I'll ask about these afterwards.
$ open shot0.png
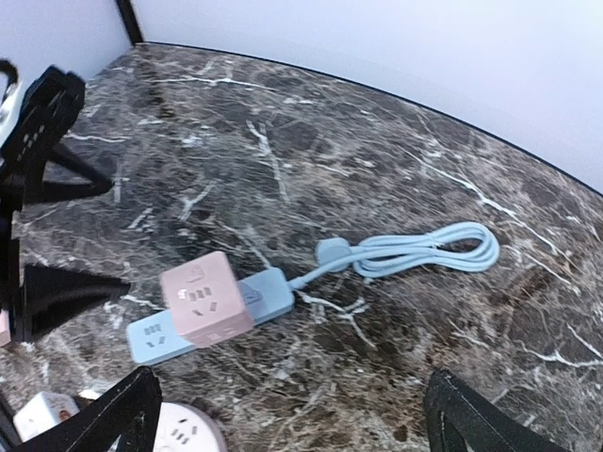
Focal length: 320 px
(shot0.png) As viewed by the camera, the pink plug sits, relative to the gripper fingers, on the left.
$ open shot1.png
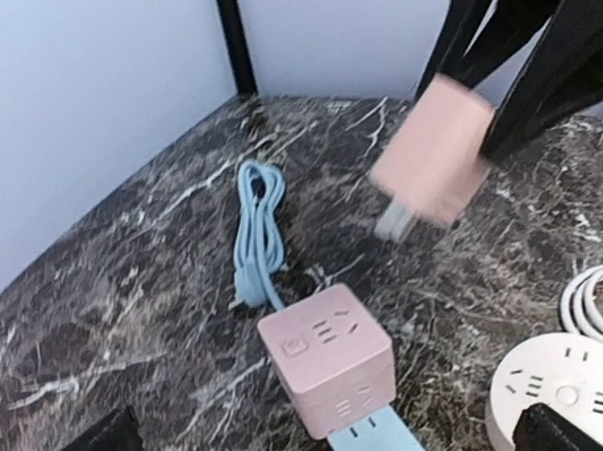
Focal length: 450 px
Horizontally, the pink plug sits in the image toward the right.
